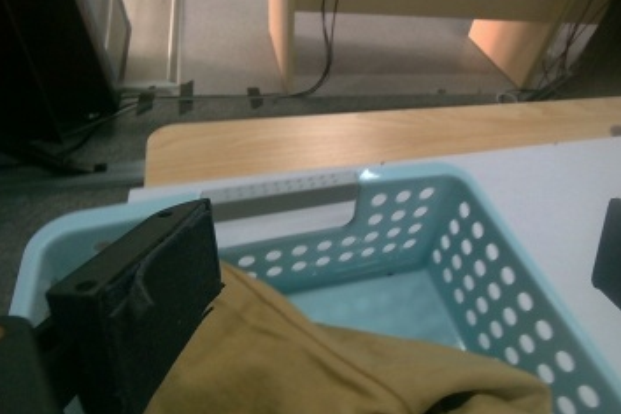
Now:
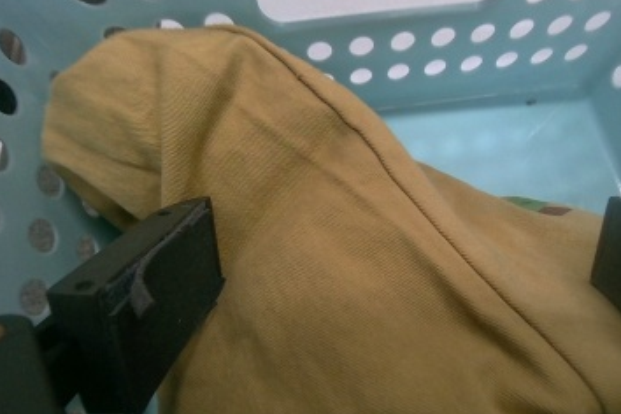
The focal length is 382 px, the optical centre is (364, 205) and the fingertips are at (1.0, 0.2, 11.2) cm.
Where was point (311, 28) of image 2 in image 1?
[241, 249]
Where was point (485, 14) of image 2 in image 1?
[347, 232]
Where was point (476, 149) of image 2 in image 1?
[357, 309]
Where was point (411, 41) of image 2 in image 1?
[305, 249]
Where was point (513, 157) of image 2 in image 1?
[382, 311]
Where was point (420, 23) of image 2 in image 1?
[308, 240]
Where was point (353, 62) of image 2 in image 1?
[268, 264]
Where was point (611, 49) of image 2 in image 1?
[429, 241]
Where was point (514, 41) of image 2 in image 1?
[369, 242]
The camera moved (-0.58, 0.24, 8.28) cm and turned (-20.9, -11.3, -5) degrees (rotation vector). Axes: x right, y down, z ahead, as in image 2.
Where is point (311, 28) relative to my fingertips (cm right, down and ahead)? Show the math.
In image 1: (241, 249)
Lens distortion: small
With the camera's turn undone = (241, 249) rotated by (20.9, 11.3, 5) degrees = (321, 101)
Shift in y = 101 - 28 = 73 px
Pixels from centre = 101 - 205 = -104 px
Depth = (focal length * move down - pixels from centre * move ahead) / shift = (382 * 0.24 - (-104) * 8.28) / 73 = (91.68 - (-861.12)) / 73 = 952.8 / 73 = 13.1 cm
Right of the camera = (x - centre x) * depth / focal length = (311 - 364) * 13.1 / 382 = -1.8 cm
Down from the camera = (y - centre y) * depth / focal length = (28 - 205) * 13.1 / 382 = -6.1 cm
From the fingertips = (right, down, depth) - fingertips = (-1.8, -6.1, 13.1) - (1.0, 0.2, 11.2) = (-2.8, -6.3, 1.9) cm
Would closing now pinch that exact spot? no
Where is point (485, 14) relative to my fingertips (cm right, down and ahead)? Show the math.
In image 1: (347, 232)
Lens distortion: small
With the camera's turn undone = (347, 232) rotated by (20.9, 11.3, 5) degrees = (428, 90)
Shift in y = 90 - 14 = 76 px
Pixels from centre = 90 - 205 = -115 px
Depth = (focal length * move down - pixels from centre * move ahead) / shift = (382 * 0.24 - (-115) * 8.28) / 76 = (91.68 - (-952.2)) / 76 = 1043.88 / 76 = 13.7 cm
Right of the camera = (x - centre x) * depth / focal length = (485 - 364) * 13.7 / 382 = 4.3 cm
Down from the camera = (y - centre y) * depth / focal length = (14 - 205) * 13.7 / 382 = -6.8 cm
From the fingertips = (right, down, depth) - fingertips = (4.3, -6.8, 13.7) - (1.0, 0.2, 11.2) = (3.3, -7.0, 2.5) cm
Would closing now pinch that exact spot? no
